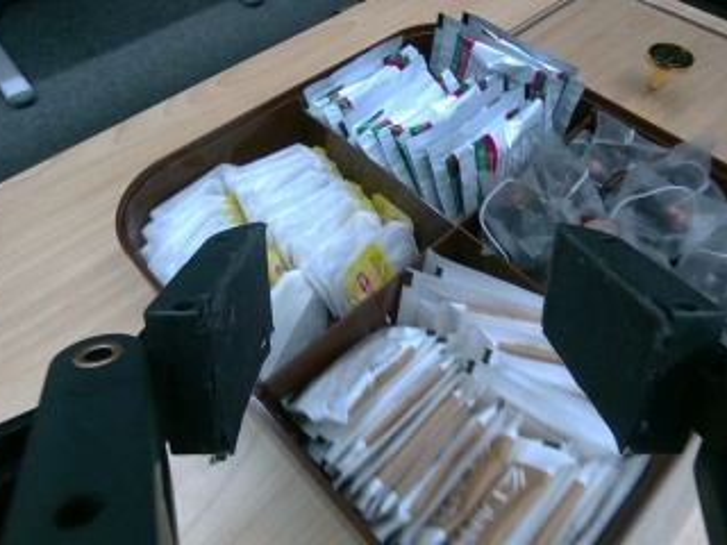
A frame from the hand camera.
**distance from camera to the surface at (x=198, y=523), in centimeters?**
21.6 centimeters.

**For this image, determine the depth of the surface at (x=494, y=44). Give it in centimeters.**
28.8 centimeters.

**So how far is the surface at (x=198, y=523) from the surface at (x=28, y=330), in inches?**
5.6 inches.

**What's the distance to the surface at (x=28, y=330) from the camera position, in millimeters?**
267 millimeters.

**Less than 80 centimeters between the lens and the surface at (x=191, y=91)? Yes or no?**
Yes.

